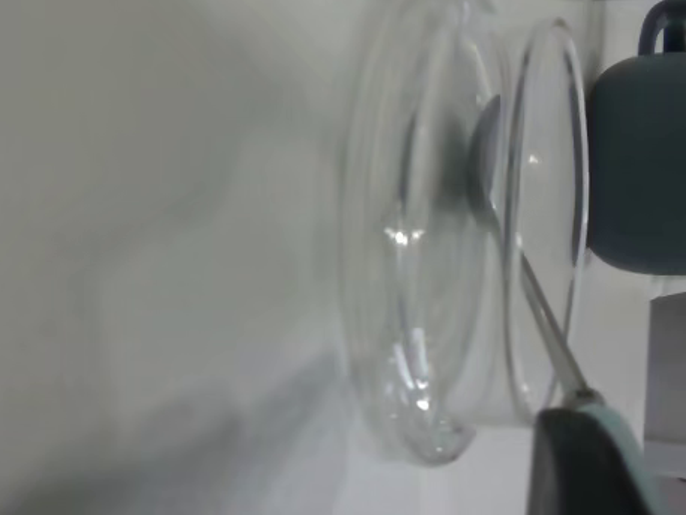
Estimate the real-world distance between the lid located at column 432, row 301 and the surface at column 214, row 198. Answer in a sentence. The distance separating the lid located at column 432, row 301 and the surface at column 214, row 198 is roughly 9.3cm.
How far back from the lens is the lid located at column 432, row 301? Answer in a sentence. Relative to the camera, the lid located at column 432, row 301 sits at a depth of 20.5cm.
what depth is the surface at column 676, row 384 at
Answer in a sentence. Relative to the camera, the surface at column 676, row 384 sits at a depth of 168.3cm.
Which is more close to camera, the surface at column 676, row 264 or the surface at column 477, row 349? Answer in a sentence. From the camera's viewpoint, the closer of the surface at column 676, row 264 and the surface at column 477, row 349 is the surface at column 477, row 349.
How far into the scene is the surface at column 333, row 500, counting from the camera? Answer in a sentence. The surface at column 333, row 500 is at a depth of 16.6cm.
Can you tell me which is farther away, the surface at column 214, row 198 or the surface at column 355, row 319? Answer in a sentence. Given the surface at column 214, row 198 and the surface at column 355, row 319, the farther one from the lens is the surface at column 355, row 319.
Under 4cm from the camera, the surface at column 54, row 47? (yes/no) No
